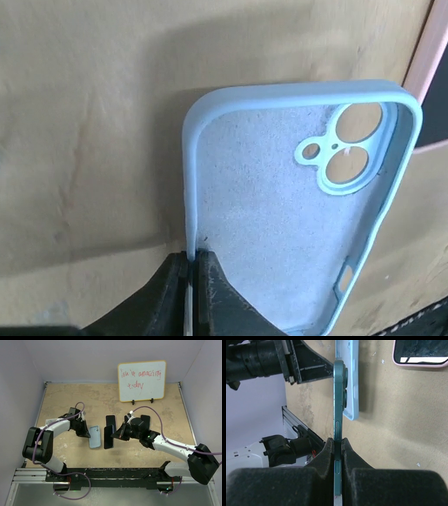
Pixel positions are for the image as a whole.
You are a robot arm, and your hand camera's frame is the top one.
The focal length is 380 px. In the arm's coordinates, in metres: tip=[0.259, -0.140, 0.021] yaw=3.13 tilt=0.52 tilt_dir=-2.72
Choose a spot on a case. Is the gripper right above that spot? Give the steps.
Case: at (274, 211)
Going straight down, the gripper lands at: (179, 237)
Error right in the picture ≈ 0.033 m
Error up in the picture ≈ 0.016 m
Picture right, in the arm's axes = (cos(yaw), sin(yaw)) = (cos(3.13), sin(3.13)) = (-1.000, 0.012)
Picture up, in the arm's axes = (-sin(yaw), cos(yaw)) = (-0.012, -1.000)
Move = error right * picture right + error up * picture up = 0.033 * (-1.000, 0.012) + 0.016 * (-0.012, -1.000) = (-0.033, -0.016) m
Goal = tip + move = (0.259, -0.140) + (-0.033, -0.016) = (0.226, -0.156) m
Distance to move = sqrt((-0.033)^2 + (-0.016)^2) = 0.037 m
Lined up (within 0.02 m)? 0.037 >= 0.02, so no
